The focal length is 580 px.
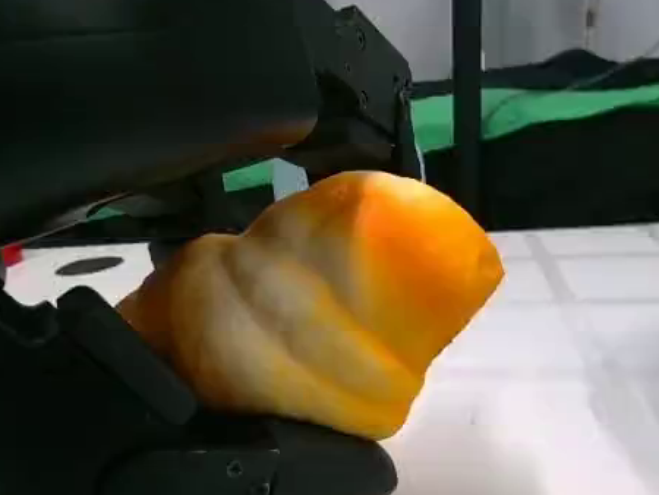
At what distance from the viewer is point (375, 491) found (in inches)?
4.22

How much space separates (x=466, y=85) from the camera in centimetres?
57.0

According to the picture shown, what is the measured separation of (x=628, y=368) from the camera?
0.24m

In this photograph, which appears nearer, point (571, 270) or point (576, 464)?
point (576, 464)

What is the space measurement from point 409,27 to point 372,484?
1.64m

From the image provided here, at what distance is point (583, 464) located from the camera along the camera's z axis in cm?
18.1

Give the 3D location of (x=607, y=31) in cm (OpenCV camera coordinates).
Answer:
(80.6, -63.0, 170.9)

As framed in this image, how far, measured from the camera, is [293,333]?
3.84 inches

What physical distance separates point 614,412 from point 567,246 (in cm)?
24.3

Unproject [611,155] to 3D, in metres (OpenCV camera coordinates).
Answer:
(0.250, -0.081, 0.516)

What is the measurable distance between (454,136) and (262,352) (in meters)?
0.52

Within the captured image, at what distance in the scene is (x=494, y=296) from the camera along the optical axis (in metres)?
0.34

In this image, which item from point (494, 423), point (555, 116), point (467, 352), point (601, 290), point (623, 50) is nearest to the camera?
point (494, 423)

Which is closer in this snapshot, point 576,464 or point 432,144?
point 576,464

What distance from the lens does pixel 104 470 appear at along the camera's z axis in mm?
80

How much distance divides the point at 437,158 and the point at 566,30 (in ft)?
4.48

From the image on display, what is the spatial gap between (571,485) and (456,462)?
0.120ft

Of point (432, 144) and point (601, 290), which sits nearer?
point (601, 290)

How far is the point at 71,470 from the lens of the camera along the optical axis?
7.8 centimetres

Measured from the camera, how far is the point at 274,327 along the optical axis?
0.10 m

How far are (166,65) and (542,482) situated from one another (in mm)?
165

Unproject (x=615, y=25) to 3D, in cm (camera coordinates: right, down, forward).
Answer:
(82.6, -64.3, 170.0)

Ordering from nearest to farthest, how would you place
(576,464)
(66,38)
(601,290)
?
1. (66,38)
2. (576,464)
3. (601,290)
